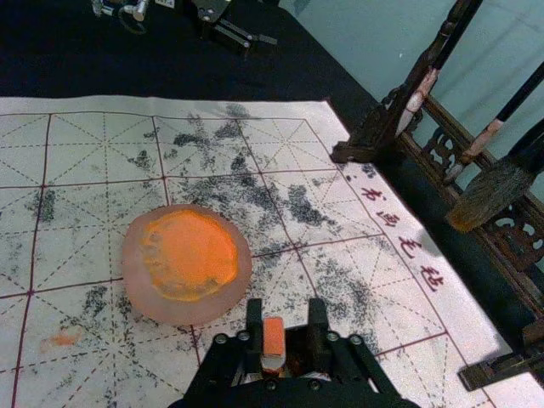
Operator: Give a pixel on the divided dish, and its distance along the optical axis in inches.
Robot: No divided dish in view, so I can't say.
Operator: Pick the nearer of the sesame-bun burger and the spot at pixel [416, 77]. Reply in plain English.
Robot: There isn't a sesame-bun burger in this view.
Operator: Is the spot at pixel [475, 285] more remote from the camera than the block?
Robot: yes
